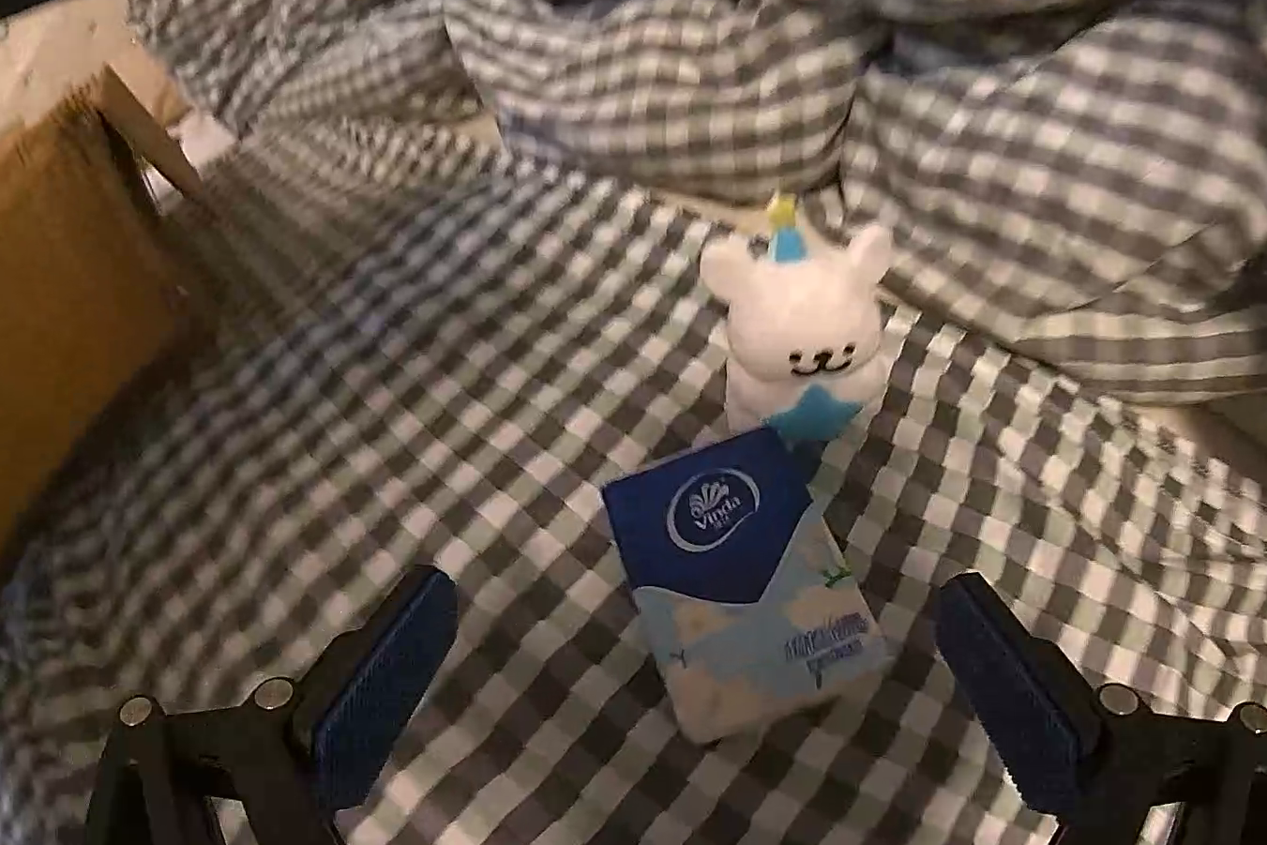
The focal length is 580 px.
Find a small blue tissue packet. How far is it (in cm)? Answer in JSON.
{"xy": [759, 625], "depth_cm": 12.8}
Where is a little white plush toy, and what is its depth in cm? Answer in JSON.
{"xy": [806, 362], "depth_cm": 15.5}
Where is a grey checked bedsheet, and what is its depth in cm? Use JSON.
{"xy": [457, 337], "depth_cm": 21.4}
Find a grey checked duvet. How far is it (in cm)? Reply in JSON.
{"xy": [1113, 40], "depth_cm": 13.2}
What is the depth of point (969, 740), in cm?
12.3
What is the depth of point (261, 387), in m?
0.197
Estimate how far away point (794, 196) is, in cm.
25.6
